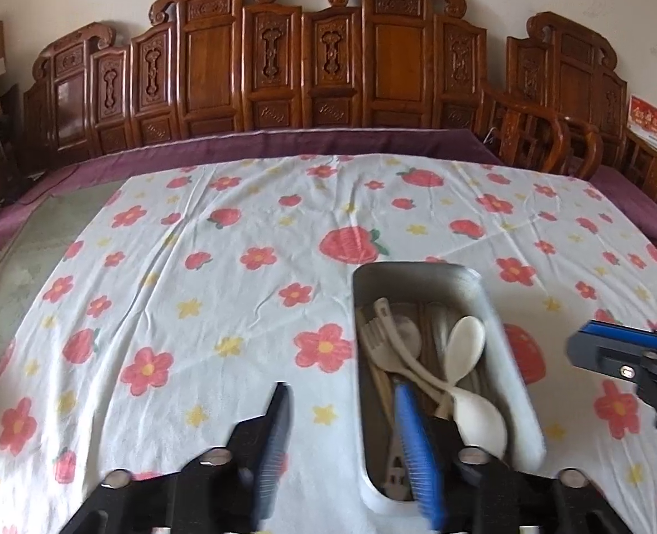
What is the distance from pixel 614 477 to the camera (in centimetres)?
17.5

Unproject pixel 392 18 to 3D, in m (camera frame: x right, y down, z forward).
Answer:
(0.219, -0.936, 1.018)

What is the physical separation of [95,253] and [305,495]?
450mm

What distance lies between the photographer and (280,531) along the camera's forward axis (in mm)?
179

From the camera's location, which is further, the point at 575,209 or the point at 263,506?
the point at 575,209

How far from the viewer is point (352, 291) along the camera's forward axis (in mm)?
279

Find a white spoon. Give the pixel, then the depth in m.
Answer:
(466, 339), 0.274 m

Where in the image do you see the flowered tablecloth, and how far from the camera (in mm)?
(168,289), 368 mm

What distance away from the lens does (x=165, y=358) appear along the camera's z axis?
0.961ft

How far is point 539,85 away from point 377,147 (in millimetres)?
827

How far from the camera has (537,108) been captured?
762 mm

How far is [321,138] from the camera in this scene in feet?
3.530

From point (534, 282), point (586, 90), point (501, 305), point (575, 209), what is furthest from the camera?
point (586, 90)

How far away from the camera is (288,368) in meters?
0.287

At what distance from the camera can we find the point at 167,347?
0.304m

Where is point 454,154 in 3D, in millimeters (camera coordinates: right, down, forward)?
(387, -362, 992)

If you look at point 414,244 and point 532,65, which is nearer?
point 414,244

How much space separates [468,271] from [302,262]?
187 millimetres

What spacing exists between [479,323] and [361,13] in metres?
1.235
